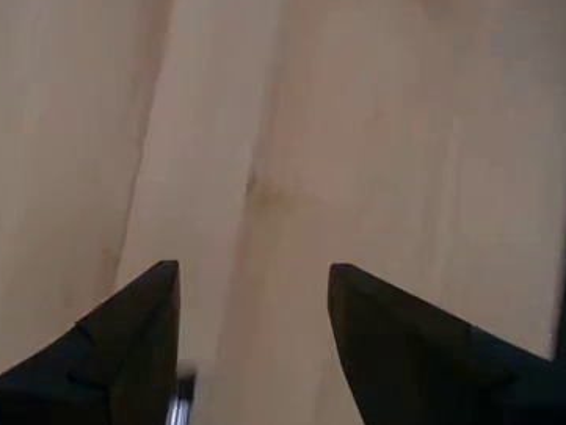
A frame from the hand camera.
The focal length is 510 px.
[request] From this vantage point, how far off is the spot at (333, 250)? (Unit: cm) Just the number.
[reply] 22.8
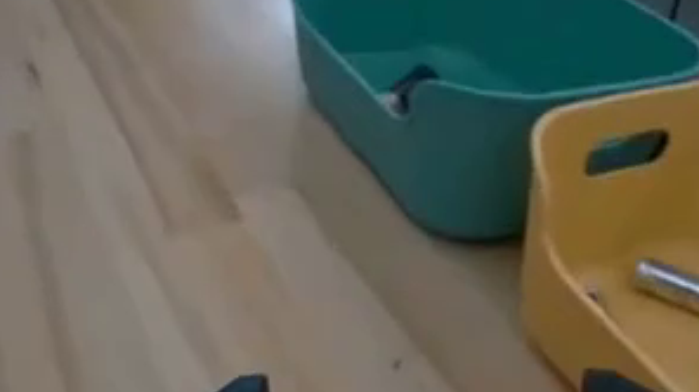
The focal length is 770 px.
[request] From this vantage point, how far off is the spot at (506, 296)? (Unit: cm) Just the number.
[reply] 23.8
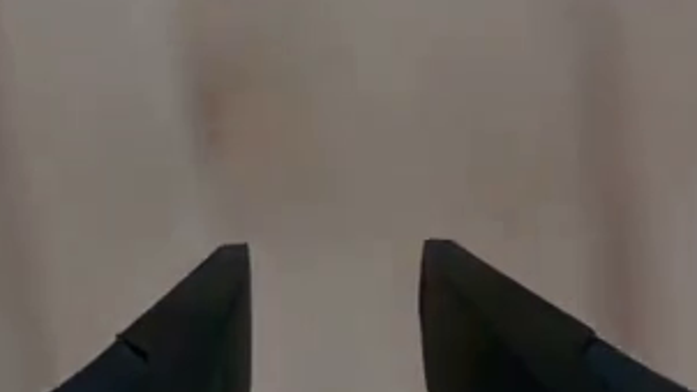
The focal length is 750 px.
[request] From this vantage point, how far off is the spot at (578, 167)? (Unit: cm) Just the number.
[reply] 17.0
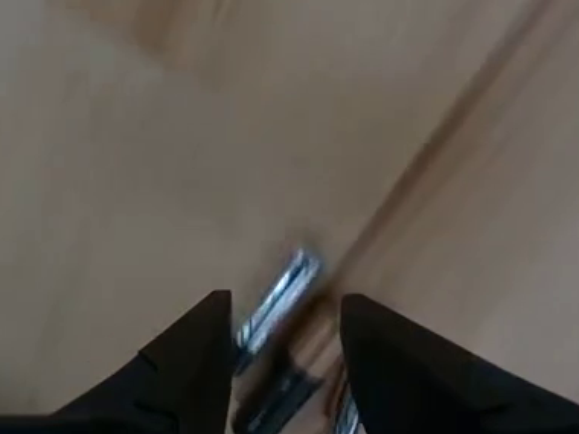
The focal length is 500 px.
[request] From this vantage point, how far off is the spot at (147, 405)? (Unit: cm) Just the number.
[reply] 5.7
